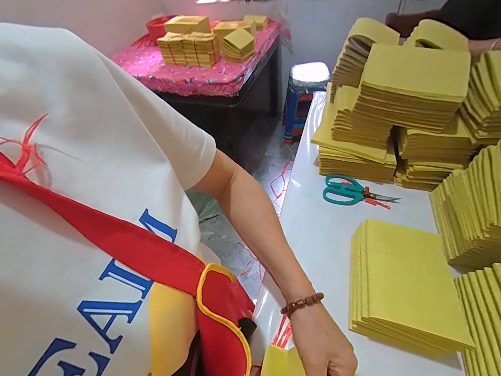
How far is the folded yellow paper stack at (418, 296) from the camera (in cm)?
33.6
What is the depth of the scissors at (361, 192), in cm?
49.4
